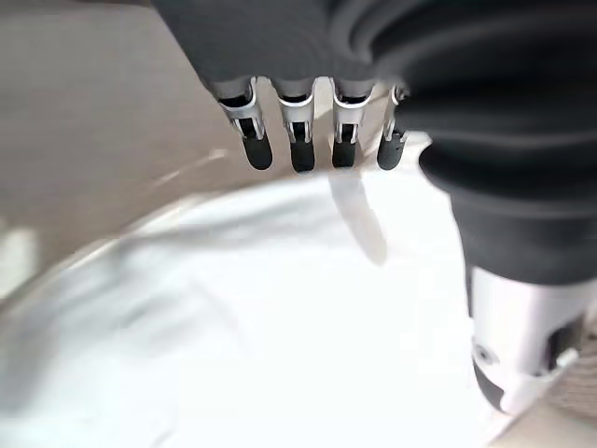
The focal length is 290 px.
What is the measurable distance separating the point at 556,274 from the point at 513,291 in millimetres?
15

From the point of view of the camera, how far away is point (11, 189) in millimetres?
270

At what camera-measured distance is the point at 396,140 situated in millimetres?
180

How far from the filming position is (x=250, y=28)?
7.3cm

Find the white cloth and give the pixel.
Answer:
[280, 326]

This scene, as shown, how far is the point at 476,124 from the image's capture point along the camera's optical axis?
6.4 centimetres

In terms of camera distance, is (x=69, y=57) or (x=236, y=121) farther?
(x=69, y=57)

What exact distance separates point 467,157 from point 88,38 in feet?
1.383

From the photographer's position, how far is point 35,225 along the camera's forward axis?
270 mm

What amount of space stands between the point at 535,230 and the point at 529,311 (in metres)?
0.055

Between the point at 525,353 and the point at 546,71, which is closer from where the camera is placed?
the point at 546,71

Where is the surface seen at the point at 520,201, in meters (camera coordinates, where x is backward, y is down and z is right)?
(-0.069, -0.009, 0.051)

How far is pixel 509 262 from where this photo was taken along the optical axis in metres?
0.092

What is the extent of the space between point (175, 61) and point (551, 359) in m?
0.425

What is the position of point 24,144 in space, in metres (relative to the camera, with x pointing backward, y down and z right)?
(-0.282, -0.094, -0.272)

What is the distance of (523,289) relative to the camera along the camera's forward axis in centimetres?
10.3

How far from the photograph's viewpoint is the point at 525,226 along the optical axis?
0.253 feet

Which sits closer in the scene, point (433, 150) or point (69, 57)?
point (433, 150)
